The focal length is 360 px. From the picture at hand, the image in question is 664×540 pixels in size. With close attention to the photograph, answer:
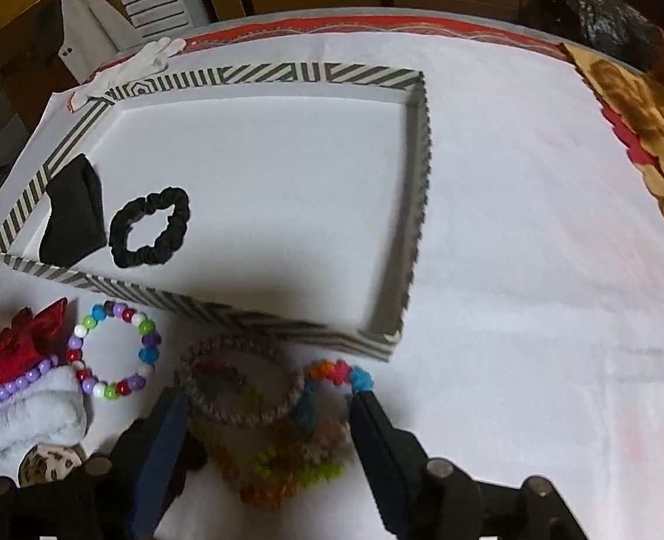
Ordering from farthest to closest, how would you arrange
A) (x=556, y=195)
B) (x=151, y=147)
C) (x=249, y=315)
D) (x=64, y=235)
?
(x=151, y=147) → (x=556, y=195) → (x=64, y=235) → (x=249, y=315)

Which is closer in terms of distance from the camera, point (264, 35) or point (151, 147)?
point (151, 147)

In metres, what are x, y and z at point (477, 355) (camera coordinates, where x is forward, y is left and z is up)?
(0.175, -0.078, -0.042)

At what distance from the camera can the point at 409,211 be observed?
0.694 ft

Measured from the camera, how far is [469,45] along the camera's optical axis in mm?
360

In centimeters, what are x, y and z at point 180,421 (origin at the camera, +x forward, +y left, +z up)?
(9.8, 4.7, -4.8)

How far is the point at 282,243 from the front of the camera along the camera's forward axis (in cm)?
21.5

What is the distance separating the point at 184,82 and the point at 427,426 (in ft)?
1.149

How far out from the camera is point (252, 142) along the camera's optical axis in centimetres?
26.8

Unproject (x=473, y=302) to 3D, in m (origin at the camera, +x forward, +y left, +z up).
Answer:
(0.191, -0.080, -0.016)

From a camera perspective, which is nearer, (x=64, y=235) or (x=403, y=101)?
(x=64, y=235)

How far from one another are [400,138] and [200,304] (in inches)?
7.54

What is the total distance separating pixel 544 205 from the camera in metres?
0.225

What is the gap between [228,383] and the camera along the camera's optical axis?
0.562 feet

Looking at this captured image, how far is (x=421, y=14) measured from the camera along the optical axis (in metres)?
0.421

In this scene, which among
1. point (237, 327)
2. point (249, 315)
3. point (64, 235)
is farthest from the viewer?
point (64, 235)

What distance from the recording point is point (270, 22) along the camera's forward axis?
0.434 meters

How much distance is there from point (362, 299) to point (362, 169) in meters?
0.100

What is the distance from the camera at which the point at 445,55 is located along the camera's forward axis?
13.53 inches

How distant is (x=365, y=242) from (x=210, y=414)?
0.128m

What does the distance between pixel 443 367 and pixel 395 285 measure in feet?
0.164

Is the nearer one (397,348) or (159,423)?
(159,423)

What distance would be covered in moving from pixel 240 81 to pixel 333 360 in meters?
0.263
